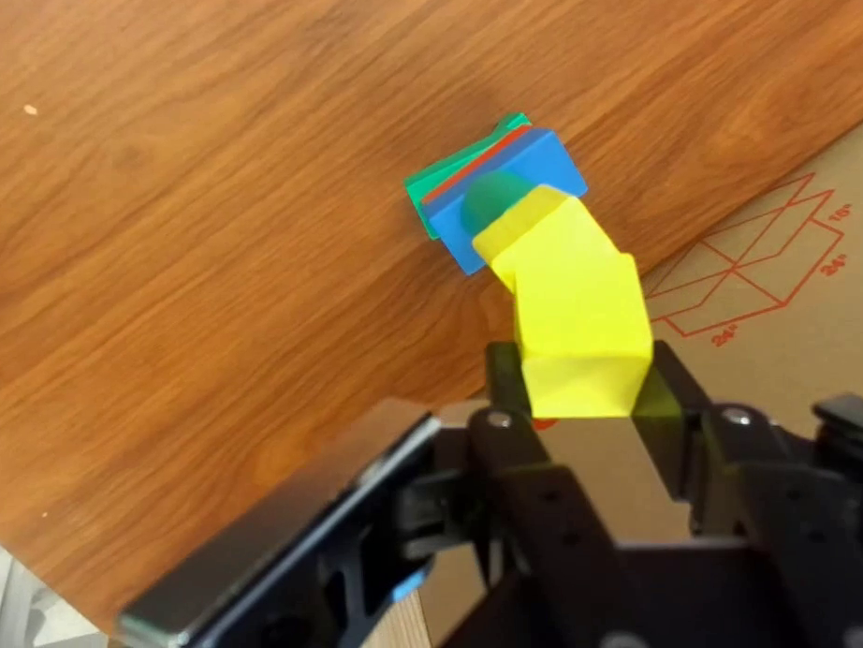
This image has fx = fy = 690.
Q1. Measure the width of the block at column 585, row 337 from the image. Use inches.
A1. 1.2 inches

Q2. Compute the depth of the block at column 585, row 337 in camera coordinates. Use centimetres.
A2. 16.4 centimetres

